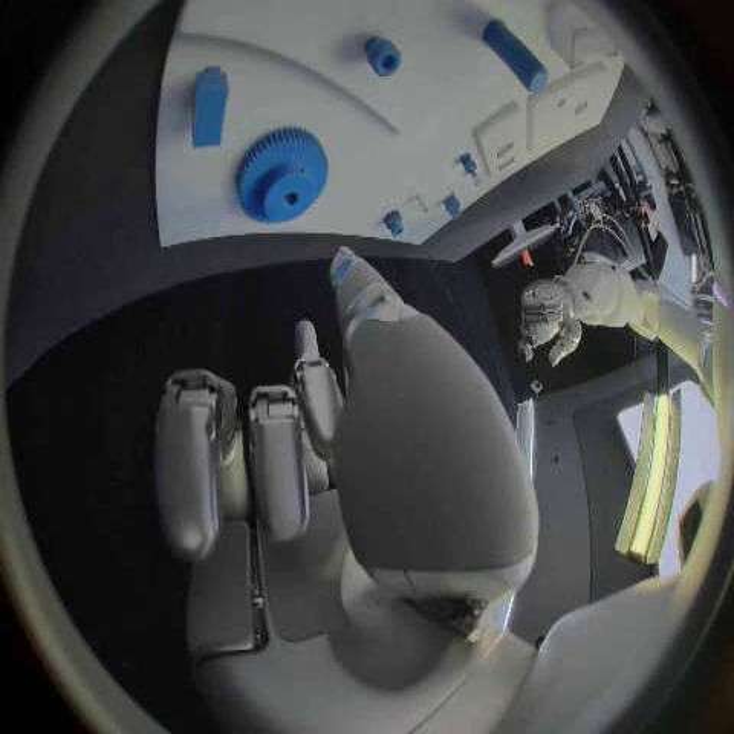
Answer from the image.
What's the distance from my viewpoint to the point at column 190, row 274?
142 mm.
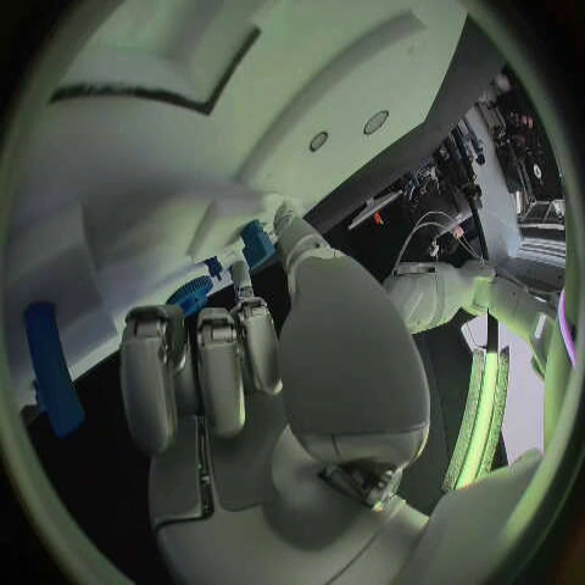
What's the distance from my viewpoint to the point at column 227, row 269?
226 mm.
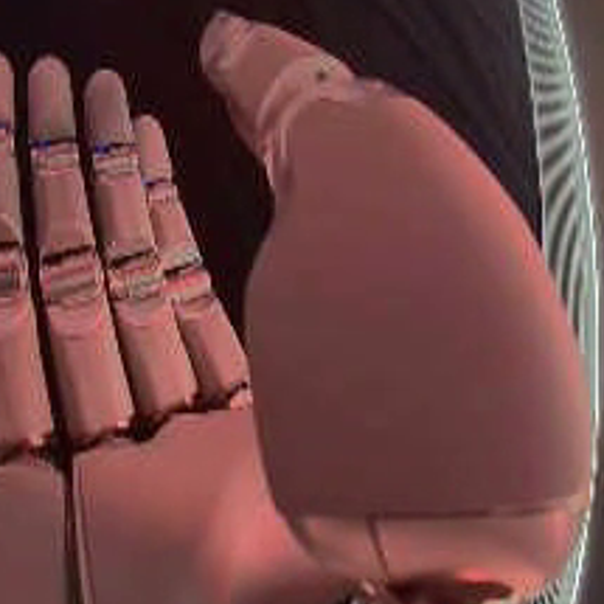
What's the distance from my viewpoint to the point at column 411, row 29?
1016 mm.
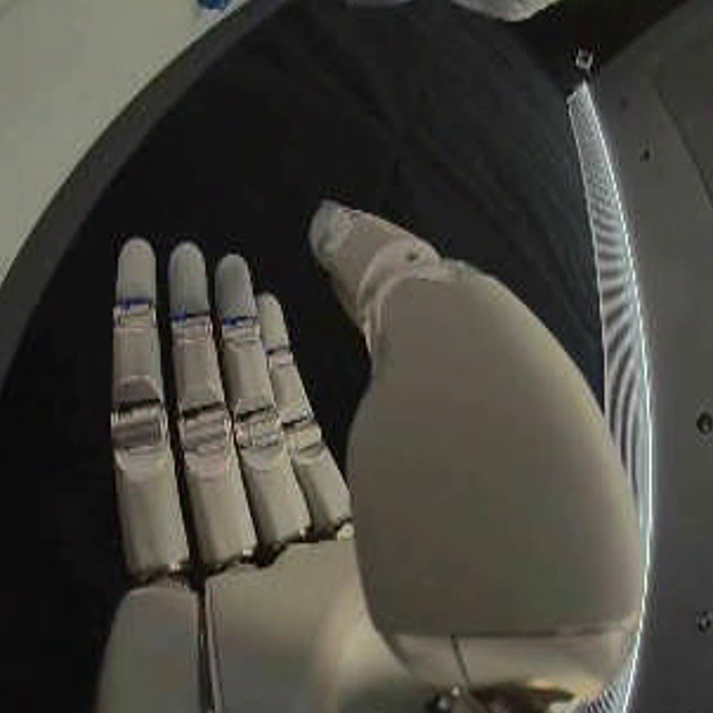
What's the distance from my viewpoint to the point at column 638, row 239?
1272 mm.
